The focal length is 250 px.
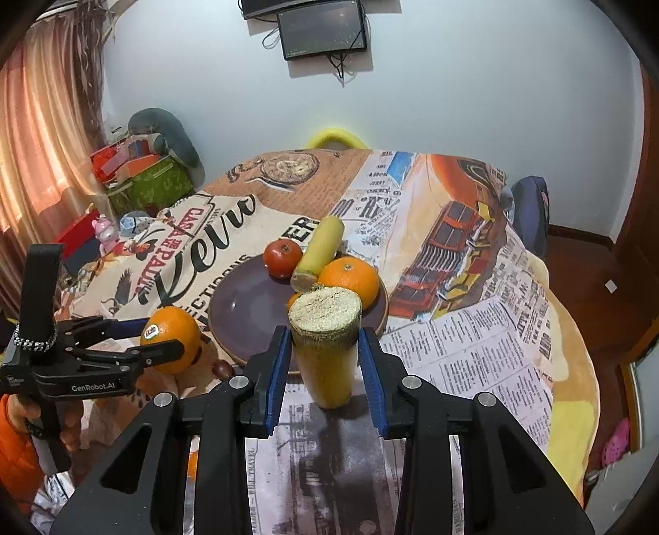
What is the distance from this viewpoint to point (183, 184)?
4.714ft

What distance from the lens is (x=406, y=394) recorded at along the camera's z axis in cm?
7.2

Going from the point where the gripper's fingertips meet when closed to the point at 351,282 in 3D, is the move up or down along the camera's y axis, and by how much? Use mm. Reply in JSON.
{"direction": "up", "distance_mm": 27}

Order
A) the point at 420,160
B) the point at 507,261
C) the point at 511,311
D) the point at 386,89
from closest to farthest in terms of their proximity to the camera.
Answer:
the point at 511,311 → the point at 507,261 → the point at 420,160 → the point at 386,89

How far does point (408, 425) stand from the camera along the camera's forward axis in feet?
0.205

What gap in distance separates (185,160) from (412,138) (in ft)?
4.340

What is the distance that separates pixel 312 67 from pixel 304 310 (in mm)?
1312

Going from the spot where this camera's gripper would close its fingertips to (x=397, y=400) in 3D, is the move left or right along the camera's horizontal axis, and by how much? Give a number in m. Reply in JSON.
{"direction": "right", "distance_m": 0.023}

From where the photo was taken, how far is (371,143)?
3.821 feet

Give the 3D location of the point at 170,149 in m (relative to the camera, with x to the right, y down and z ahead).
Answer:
(-0.940, -0.766, 1.245)

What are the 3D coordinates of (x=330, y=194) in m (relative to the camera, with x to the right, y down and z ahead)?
(0.015, -0.149, 0.471)

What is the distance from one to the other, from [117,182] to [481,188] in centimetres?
173.4

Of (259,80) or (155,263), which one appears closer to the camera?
(155,263)

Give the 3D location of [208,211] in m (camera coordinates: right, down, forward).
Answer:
(-0.230, -0.124, 0.471)

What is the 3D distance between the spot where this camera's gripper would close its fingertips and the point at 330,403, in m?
0.071

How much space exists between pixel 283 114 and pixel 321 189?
0.959 m

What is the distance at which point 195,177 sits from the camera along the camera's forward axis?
1.503 m

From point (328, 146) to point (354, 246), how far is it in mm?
1043

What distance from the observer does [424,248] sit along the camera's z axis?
0.322 metres

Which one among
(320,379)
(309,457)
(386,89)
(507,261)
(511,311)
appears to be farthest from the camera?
(386,89)

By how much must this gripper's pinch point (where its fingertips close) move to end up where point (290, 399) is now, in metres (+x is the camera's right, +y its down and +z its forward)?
(-0.028, 0.074, 0.073)

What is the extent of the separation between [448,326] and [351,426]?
0.135 meters

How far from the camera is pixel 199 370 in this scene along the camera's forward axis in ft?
0.755

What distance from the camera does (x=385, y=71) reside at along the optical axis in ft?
2.909

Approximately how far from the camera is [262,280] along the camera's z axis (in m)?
0.313

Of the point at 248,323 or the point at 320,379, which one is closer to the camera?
the point at 320,379

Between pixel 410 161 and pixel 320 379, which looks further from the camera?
pixel 410 161
